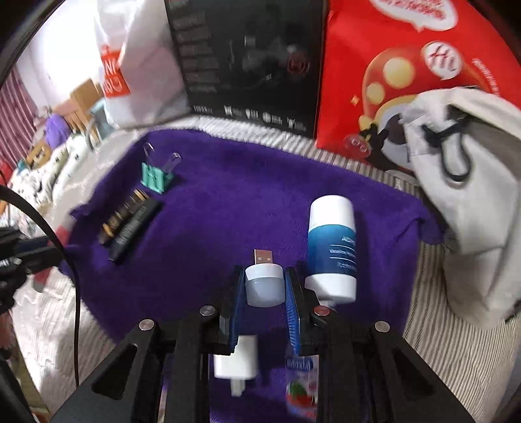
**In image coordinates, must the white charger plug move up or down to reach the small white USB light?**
up

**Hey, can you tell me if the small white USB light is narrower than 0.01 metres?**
nope

